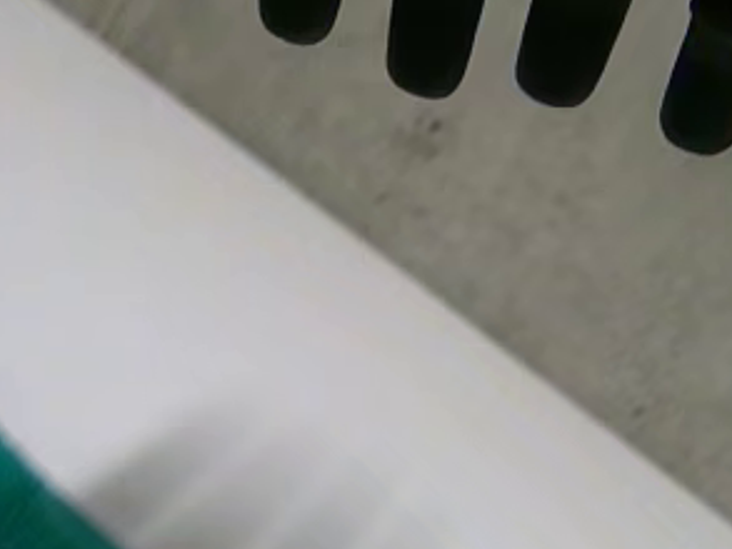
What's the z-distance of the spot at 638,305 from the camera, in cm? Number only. 54.6
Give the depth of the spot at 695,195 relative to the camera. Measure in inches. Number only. 20.7
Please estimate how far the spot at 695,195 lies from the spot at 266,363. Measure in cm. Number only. 26.5
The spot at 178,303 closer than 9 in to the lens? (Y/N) N.
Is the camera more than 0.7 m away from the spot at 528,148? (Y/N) N.
